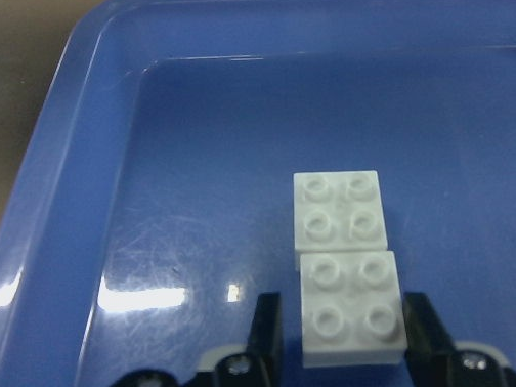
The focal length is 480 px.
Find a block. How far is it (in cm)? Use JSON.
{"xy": [351, 310], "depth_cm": 15.0}
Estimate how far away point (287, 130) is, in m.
0.22
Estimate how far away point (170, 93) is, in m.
0.23
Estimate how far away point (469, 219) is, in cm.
19.2
